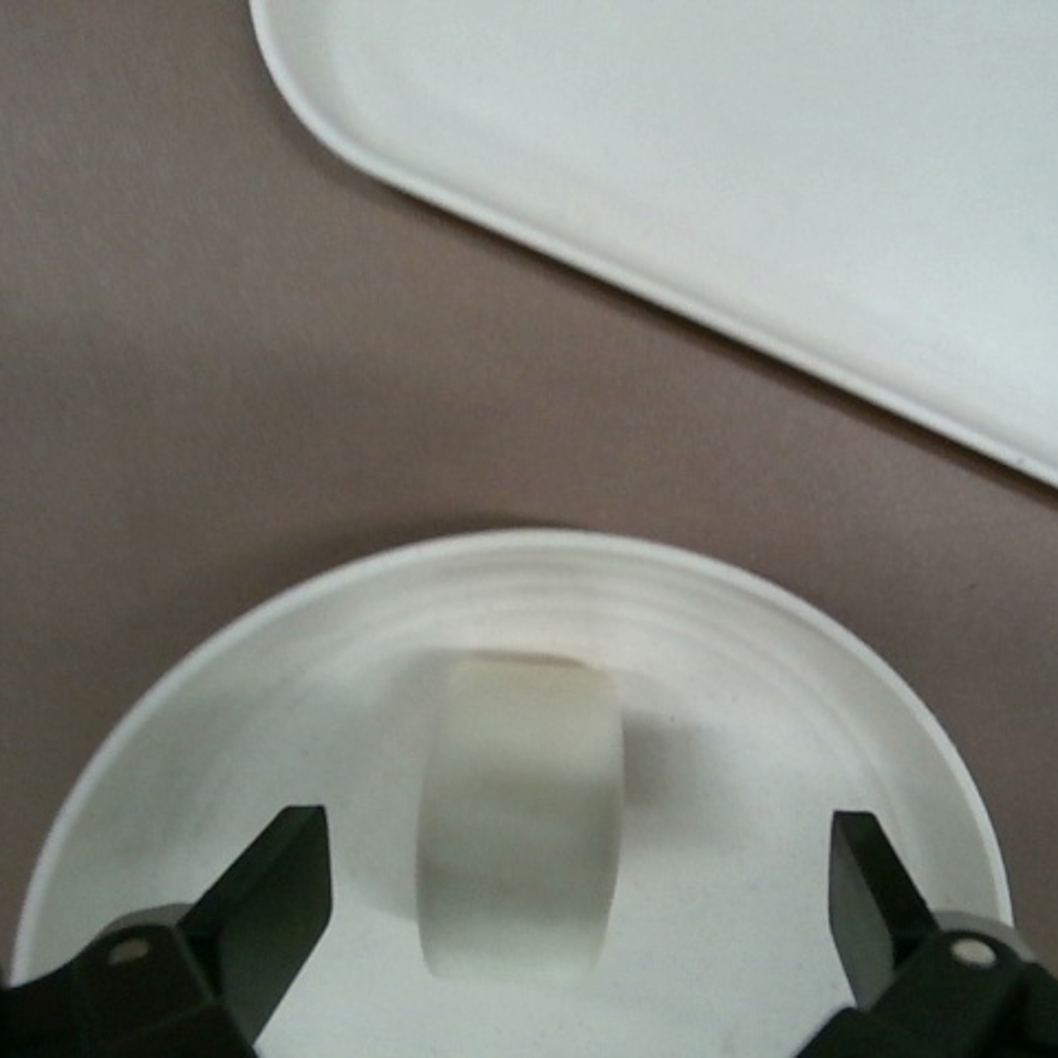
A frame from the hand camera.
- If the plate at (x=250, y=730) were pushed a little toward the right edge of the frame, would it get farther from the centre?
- No.
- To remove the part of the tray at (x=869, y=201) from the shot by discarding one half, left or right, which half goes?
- Right.
